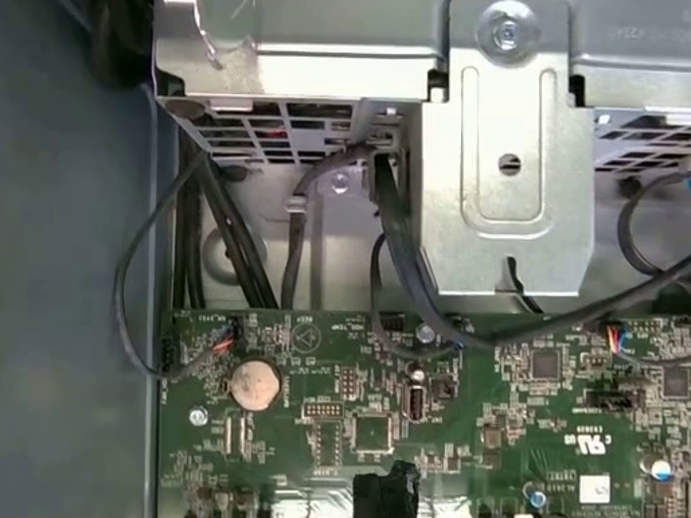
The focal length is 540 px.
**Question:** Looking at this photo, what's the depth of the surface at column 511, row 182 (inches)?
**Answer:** About 5.7 in.

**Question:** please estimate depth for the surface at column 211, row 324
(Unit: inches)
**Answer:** About 8.8 in.

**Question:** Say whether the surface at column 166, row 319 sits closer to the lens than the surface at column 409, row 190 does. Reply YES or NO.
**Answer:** NO.

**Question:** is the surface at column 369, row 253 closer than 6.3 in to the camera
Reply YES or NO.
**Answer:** NO.

